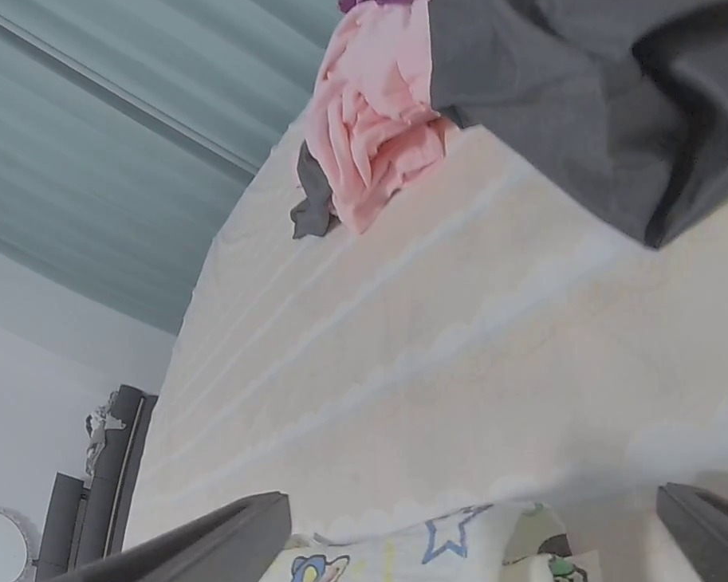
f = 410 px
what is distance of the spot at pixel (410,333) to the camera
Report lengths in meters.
I'd say 0.226 metres.
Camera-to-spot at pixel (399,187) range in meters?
It's 0.317 metres away.
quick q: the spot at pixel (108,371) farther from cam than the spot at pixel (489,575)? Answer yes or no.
Yes.
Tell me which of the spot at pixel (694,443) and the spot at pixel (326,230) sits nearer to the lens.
The spot at pixel (694,443), it seems.
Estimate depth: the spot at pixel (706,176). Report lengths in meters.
Somewhere near 0.095 metres.
